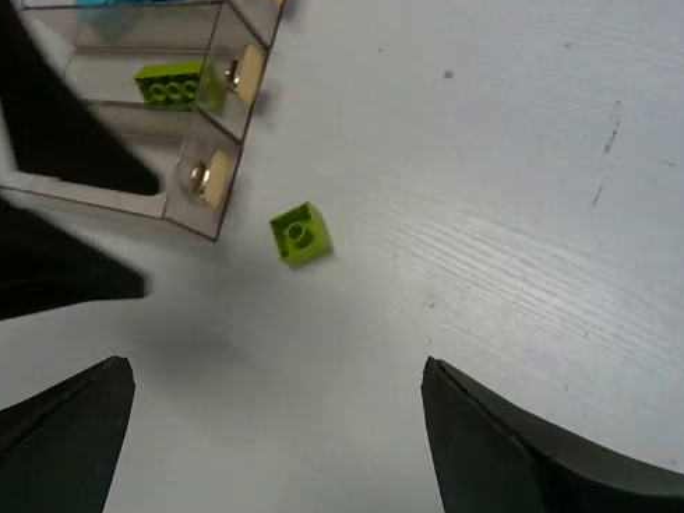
Suppose the image is cut down the middle and the two halves trade places. Would the green brick located at (175,84) then sit in the left-hand half?
1: yes
2: no
Answer:
2
In image pixel coordinates, with x growing rightward, does the green brick located at (175,84) have a larger x value than the lime-green lego located at (298,231)?
1: yes
2: no
Answer:
2
